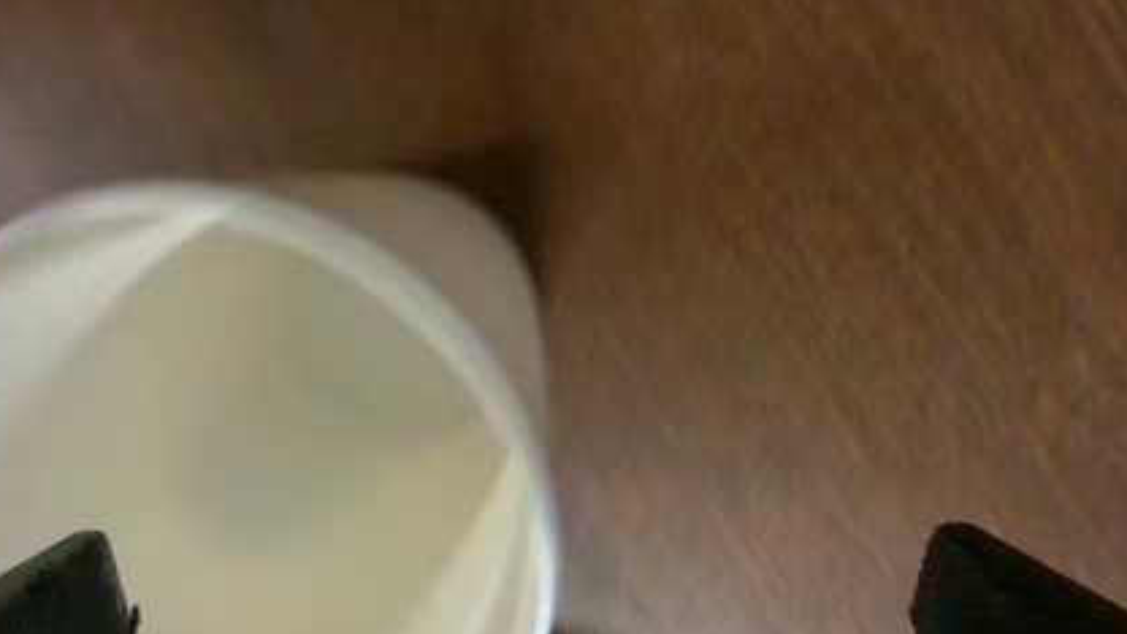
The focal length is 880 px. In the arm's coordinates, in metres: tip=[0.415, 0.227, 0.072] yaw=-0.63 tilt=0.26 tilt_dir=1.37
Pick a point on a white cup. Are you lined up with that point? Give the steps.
White cup: pixel (212, 372)
Spot straight below the gripper: (574, 347)
Offset right in the picture ≈ -0.073 m
Offset up in the picture ≈ -0.006 m
Picture right, in the arm's axes = (cos(yaw), sin(yaw)) = (cos(-0.63), sin(-0.63)) = (0.808, -0.589)
Picture up, in the arm's axes = (-sin(yaw), cos(yaw)) = (0.589, 0.808)
Move = offset right * picture right + offset up * picture up = -0.073 * (0.808, -0.589) + (-0.006) * (0.589, 0.808) = (-0.063, 0.038) m
New position = tip + move = (0.415, 0.227) + (-0.063, 0.038) = (0.352, 0.265) m
Distance to move = sqrt((-0.063)^2 + 0.038^2) = 0.074 m
Lined up (within 0.02 m)? 0.074 >= 0.02, so no
